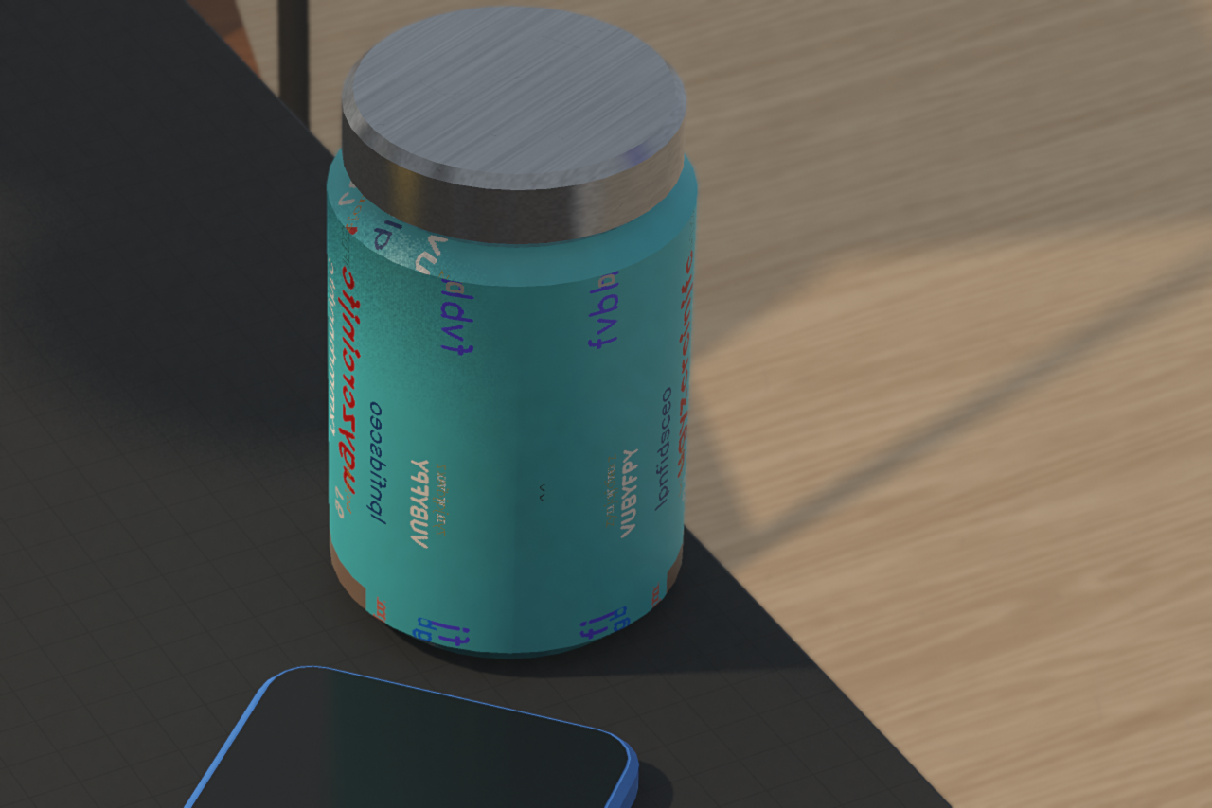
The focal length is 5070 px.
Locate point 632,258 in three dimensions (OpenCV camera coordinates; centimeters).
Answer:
(0.5, -2.5, 87.8)

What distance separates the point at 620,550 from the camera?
91.2cm

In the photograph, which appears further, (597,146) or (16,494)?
(16,494)

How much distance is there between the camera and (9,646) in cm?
92.4

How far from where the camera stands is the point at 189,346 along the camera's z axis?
100.5 cm

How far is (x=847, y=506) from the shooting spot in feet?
6.758

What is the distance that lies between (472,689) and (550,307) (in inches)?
3.23

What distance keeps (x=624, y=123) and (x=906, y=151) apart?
141.5 cm

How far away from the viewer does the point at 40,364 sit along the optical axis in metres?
0.999

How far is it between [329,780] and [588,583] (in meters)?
0.064

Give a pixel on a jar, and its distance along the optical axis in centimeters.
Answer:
[509, 330], 87.6 centimeters

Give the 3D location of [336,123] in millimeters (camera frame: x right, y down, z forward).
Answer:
(-122, -127, 2292)

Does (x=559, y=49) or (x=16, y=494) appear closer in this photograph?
(x=559, y=49)

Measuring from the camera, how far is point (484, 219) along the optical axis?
0.867m

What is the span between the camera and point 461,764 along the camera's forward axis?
88.7 cm

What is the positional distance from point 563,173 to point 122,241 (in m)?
0.194

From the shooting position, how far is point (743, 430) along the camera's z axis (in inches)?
82.75
